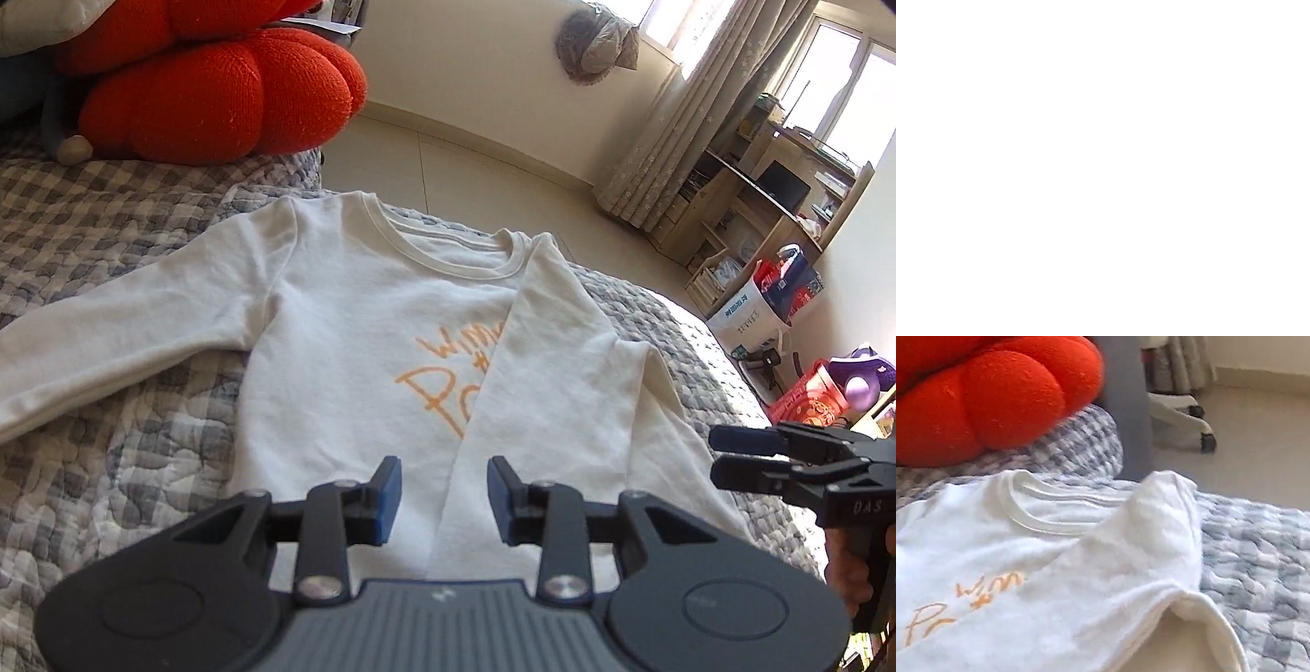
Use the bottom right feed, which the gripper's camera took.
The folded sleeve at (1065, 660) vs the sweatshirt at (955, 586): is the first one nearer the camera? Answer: Yep.
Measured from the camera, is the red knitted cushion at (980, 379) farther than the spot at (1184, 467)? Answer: Nope.
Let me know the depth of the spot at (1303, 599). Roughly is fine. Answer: I'd estimate 27 cm.
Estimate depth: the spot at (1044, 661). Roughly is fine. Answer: It's roughly 24 cm from the lens.
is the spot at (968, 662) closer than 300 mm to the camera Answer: Yep.
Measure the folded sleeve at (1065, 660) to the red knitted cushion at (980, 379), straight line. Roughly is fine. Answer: I get 41 cm.
